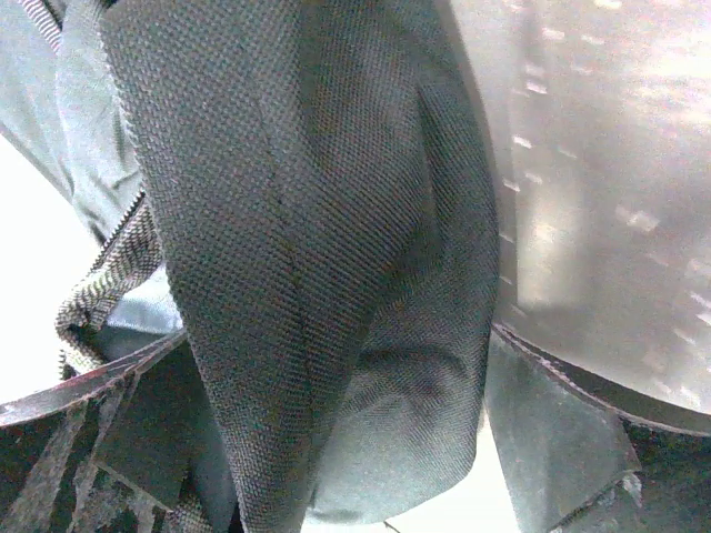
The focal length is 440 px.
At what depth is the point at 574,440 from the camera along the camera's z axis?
0.09 metres

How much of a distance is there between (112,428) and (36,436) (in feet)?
0.07

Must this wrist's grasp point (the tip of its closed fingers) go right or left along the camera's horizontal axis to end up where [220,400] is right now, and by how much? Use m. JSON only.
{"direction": "left", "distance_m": 0.025}

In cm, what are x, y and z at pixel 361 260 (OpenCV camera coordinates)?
(0.1, -0.2, 9.9)

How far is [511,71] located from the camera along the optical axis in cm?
11.8

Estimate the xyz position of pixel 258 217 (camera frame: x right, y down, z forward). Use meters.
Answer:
(-0.019, -0.011, 0.086)

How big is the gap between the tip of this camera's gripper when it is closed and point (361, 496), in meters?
0.07

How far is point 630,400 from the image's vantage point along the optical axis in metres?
0.08

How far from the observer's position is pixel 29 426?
0.07 m

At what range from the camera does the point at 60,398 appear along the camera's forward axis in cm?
8.1

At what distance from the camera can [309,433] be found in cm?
10.3

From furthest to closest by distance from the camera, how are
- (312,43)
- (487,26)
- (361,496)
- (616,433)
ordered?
(361,496)
(487,26)
(312,43)
(616,433)

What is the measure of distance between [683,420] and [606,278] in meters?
0.05

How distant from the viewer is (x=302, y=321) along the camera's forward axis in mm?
93

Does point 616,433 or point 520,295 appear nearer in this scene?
point 616,433

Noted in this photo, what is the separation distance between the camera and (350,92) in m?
0.10

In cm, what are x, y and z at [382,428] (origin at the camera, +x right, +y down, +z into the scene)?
(0.9, 5.3, 14.6)

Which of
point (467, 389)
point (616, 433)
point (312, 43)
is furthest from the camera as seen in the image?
point (467, 389)

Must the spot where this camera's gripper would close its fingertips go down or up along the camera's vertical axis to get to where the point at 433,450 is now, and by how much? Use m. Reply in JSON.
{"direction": "down", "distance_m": 0.042}

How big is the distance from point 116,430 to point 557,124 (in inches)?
4.97

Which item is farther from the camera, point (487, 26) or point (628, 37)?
point (487, 26)

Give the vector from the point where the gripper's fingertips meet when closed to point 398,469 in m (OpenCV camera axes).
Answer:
(0.019, 0.051, 0.007)

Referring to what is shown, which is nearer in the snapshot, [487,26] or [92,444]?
[92,444]

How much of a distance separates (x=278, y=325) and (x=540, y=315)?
0.280 ft

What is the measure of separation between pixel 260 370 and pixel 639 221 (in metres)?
0.10

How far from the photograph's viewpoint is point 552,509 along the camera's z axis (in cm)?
9.4

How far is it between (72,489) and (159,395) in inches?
1.31
